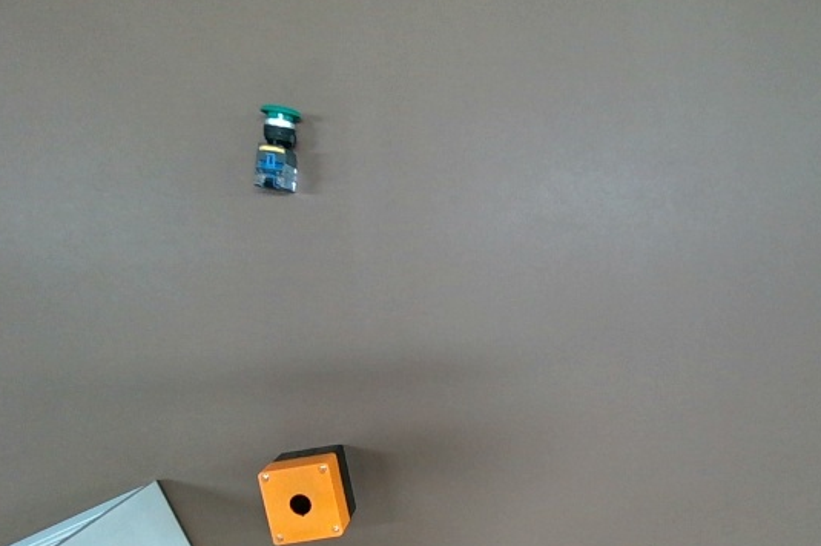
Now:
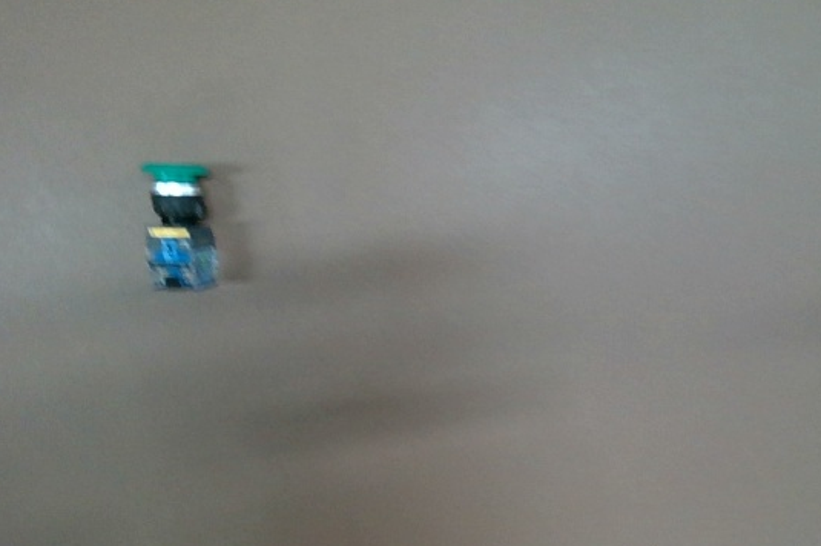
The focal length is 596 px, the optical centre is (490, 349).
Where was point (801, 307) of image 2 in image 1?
[693, 253]
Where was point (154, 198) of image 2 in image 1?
[265, 126]
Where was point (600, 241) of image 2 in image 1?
[557, 192]
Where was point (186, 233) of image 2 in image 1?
[283, 152]
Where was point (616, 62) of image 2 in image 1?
[576, 74]
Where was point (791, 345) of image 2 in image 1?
[685, 280]
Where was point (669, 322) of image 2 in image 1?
[600, 254]
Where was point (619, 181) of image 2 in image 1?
[572, 152]
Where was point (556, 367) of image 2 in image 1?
[519, 277]
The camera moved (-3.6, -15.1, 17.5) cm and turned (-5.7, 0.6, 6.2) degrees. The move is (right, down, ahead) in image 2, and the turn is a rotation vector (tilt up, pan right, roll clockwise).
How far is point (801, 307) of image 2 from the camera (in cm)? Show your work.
Match in image 1: (693, 253)
Lens distortion: small
With the camera's turn undone = (693, 253) rotated by (5.7, -0.6, -6.2) degrees = (676, 170)
Disparity in y = 170 - 307 = -137 px
Pixels from centre = 170 - 349 = -179 px
Depth = (focal length * move down - pixels from centre * move ahead) / disparity = (596 * (-15.1) - (-179) * 17.5) / (-137) = (-8999.6 - (-3132.5)) / (-137) = -5867.1 / (-137) = 42.8 cm
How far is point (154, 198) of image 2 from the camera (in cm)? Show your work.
Match in image 1: (265, 126)
Lens distortion: small
With the camera's turn undone = (265, 126) rotated by (5.7, -0.6, -6.2) degrees = (221, 82)
Disparity in y = 82 - 198 = -116 px
Pixels from centre = 82 - 349 = -267 px
Depth = (focal length * move down - pixels from centre * move ahead) / disparity = (596 * (-15.1) - (-267) * 17.5) / (-116) = (-8999.6 - (-4672.5)) / (-116) = -4327.1 / (-116) = 37.3 cm
